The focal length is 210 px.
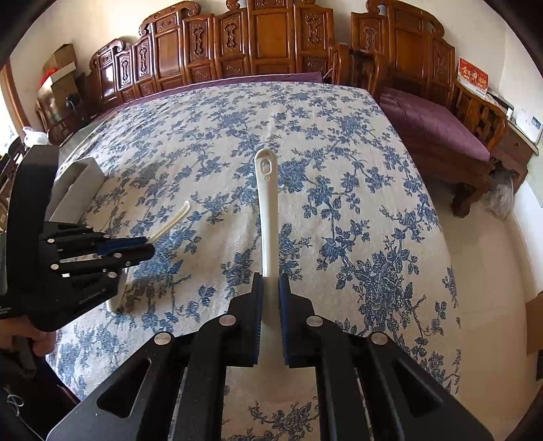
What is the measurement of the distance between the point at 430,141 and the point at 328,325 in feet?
2.70

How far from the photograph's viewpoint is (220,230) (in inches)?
8.52

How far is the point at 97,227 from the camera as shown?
0.774 ft

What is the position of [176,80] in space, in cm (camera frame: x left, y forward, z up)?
(63.6, 104.8, 100.4)

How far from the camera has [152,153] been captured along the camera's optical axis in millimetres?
330

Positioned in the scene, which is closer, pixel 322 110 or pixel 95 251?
pixel 95 251

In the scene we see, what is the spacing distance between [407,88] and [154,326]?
144.2 centimetres

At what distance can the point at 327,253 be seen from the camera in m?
0.19

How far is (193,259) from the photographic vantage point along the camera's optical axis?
7.82 inches

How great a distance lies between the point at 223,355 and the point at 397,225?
218 millimetres

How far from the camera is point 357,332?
147 mm

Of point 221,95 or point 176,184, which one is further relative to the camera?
point 221,95

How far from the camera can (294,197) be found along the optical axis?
0.773 feet

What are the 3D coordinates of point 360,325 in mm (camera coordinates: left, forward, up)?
(-75, 150, -80)

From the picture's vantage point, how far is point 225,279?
18.4 centimetres

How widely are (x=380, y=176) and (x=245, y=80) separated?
3.347 feet

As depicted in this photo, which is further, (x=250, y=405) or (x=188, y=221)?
(x=188, y=221)

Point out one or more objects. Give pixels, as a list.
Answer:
- red rectangular card [472,78]
